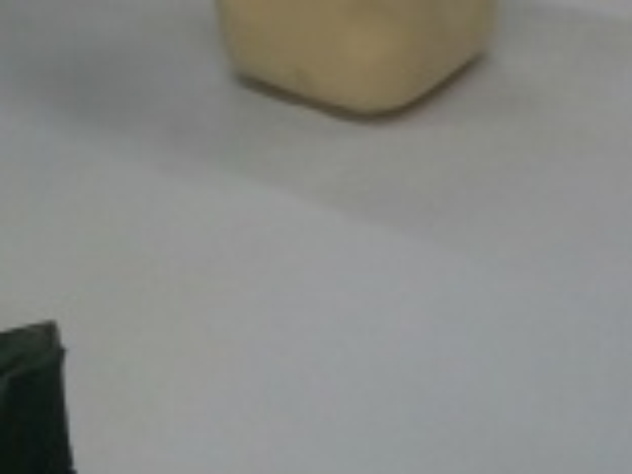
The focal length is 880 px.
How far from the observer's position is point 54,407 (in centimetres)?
8.6

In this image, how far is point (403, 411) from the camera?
198 mm

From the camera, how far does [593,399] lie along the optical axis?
0.197 m

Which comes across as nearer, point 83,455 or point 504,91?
point 83,455

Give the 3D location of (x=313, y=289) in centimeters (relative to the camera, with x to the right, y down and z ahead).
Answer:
(0.0, 1.4, 23.5)

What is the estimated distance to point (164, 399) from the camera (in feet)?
0.676

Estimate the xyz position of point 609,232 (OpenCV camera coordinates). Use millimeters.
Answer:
(84, -1, 248)

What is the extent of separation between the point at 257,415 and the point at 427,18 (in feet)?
0.488

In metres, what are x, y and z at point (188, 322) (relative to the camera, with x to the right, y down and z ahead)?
(-0.033, 0.022, 0.228)

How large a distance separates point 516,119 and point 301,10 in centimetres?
8.0

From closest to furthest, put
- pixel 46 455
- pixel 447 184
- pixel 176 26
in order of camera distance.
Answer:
pixel 46 455 → pixel 447 184 → pixel 176 26

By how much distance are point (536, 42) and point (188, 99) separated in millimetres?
138

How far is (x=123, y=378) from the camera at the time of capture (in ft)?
0.695

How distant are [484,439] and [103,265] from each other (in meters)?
0.119

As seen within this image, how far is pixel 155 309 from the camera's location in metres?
0.233

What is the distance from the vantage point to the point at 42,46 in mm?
370

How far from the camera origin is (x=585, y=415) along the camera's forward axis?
19.4 cm

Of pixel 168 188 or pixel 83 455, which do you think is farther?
pixel 168 188

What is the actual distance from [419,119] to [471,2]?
0.145 feet

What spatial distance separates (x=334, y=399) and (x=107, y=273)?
3.18 inches

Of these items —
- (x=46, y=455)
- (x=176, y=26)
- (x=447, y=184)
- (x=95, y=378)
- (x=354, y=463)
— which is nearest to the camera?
(x=46, y=455)

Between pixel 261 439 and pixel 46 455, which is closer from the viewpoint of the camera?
pixel 46 455

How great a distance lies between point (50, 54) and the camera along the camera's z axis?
36.5 centimetres
